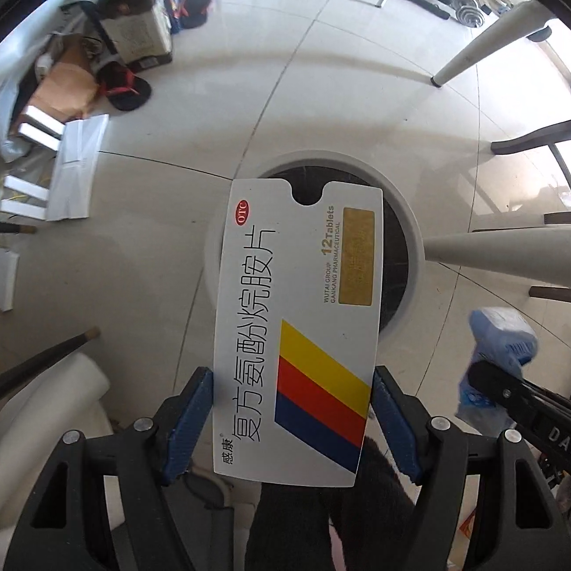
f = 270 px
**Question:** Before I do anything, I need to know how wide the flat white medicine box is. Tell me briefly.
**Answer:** Around 68 mm across.

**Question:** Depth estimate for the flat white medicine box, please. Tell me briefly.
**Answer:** Depth: 107 mm.

